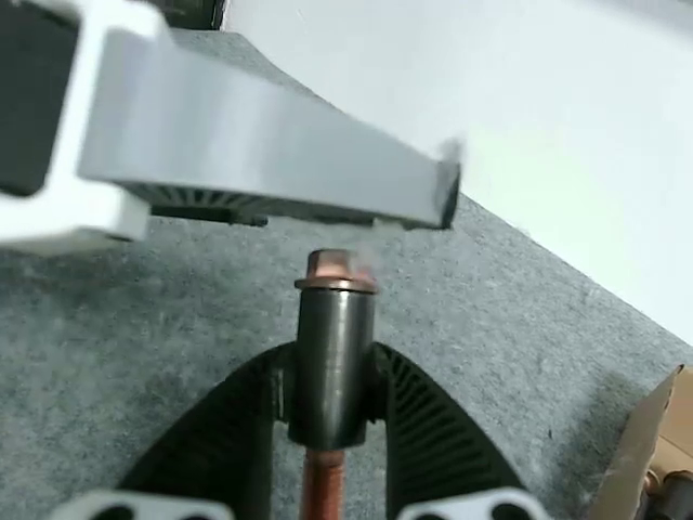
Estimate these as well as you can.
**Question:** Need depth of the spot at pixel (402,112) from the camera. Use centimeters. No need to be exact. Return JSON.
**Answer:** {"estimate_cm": 54}

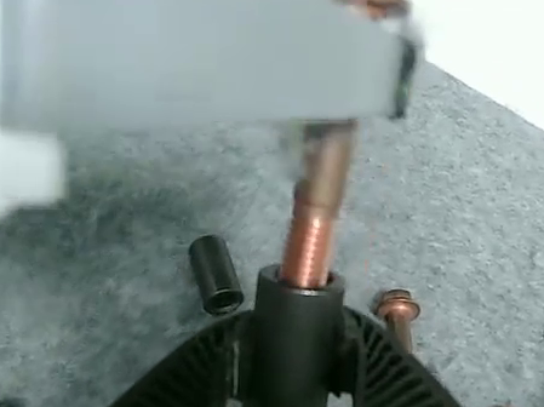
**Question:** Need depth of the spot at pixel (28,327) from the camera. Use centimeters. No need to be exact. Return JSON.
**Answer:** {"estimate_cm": 22}

